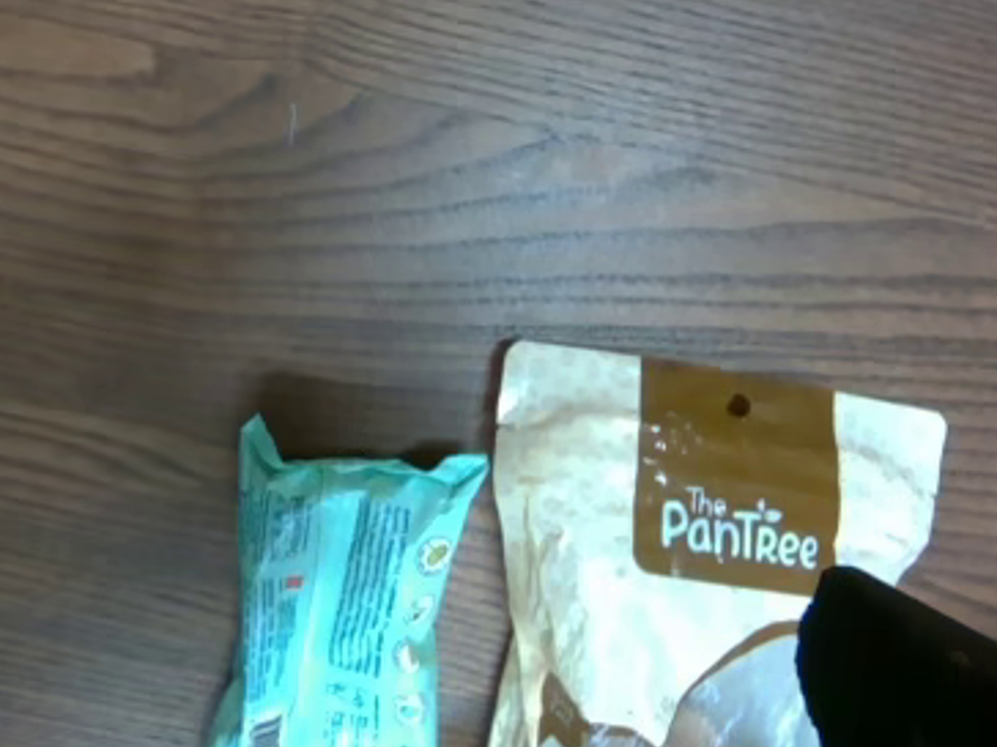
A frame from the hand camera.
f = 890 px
Lining my fingers up with the PanTree pouch at [694, 482] takes a sideways move of 10.0cm right.
The approach-axis offset between the TCP and the green packet is 13.8cm.
The lateral shift required before the jaws line up with the green packet is 0.7cm left.
The approach-axis offset between the TCP and the PanTree pouch at [694, 482] is 15.0cm.
